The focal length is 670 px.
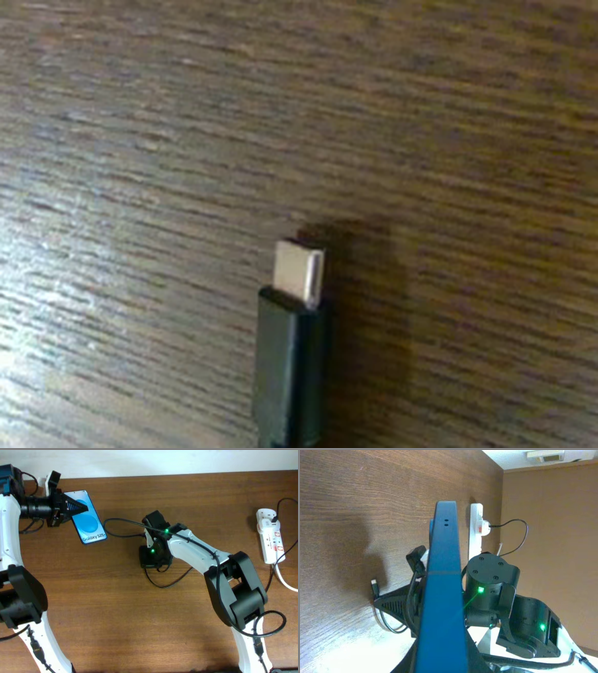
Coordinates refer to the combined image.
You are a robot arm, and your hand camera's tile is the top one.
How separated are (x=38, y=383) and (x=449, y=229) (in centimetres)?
7.7

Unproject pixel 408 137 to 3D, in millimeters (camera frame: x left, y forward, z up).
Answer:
(-13, 79, 10)

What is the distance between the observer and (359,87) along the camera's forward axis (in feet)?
0.26

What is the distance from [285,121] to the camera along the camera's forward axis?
85mm

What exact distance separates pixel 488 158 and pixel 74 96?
58 millimetres

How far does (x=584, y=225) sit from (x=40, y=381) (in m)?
0.09

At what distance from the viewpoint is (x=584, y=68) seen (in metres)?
0.07

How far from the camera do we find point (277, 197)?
3.45 inches

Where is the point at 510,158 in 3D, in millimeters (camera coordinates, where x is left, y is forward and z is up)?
(-24, 75, 7)

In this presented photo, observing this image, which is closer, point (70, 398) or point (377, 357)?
point (377, 357)

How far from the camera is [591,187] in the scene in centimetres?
7.3

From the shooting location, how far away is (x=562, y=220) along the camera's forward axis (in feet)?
0.25

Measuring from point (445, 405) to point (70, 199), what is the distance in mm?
62

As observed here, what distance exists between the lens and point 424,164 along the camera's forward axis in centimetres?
8.0

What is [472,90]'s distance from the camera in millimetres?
76

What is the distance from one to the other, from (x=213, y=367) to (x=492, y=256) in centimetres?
4.4

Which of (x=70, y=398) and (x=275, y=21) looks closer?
(x=275, y=21)

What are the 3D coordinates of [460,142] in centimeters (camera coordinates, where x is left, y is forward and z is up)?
(-1.8, 7.7, 0.9)

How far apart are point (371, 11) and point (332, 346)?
0.04m

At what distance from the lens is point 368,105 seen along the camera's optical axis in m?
0.08

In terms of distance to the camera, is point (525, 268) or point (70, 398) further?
point (70, 398)
